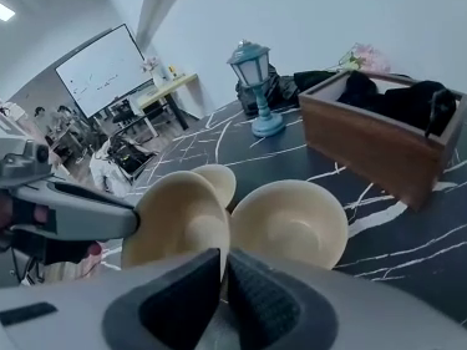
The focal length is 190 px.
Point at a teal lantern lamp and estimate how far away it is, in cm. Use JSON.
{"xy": [248, 60], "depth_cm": 30.0}
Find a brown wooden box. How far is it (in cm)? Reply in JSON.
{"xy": [390, 152], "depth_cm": 16.2}
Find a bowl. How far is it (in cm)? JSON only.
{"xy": [288, 219], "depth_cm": 20.8}
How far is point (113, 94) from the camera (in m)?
2.425
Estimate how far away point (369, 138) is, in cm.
18.2
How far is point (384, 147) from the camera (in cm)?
16.8
